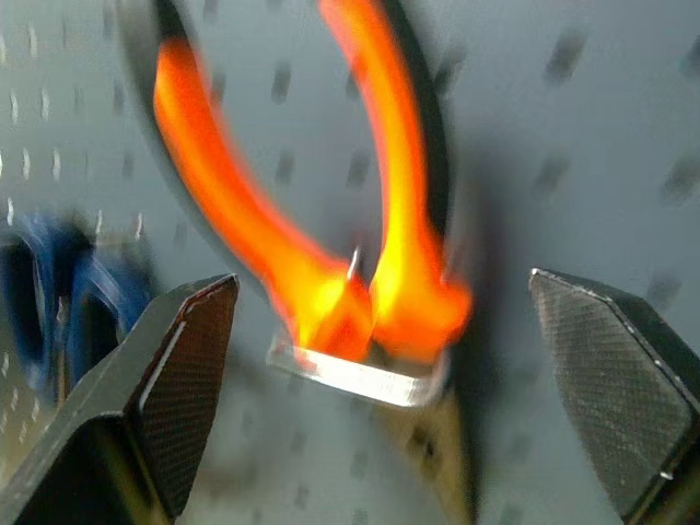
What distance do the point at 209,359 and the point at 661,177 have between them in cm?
10.9

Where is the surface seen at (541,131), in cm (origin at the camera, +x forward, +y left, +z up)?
(10.7, -4.9, 3.3)

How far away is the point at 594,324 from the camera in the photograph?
7.7 centimetres

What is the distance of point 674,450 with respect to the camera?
0.060 m

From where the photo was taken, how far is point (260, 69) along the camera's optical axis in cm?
13.0

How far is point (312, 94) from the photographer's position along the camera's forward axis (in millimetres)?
125

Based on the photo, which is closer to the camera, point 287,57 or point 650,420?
point 650,420

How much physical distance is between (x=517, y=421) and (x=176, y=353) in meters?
0.101

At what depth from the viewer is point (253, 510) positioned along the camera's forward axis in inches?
7.36

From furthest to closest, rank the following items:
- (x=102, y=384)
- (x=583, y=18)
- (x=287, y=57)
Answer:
(x=287, y=57), (x=583, y=18), (x=102, y=384)

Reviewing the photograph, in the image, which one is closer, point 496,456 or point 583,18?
point 583,18

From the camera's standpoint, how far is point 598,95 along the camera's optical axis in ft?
0.331

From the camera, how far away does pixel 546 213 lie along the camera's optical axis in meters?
0.112

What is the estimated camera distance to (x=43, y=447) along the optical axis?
0.178ft

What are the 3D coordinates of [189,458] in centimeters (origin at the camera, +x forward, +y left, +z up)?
(7.2, 2.7, -3.3)

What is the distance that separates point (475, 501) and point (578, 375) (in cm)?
7.7

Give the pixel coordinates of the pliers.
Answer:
(197, 141)
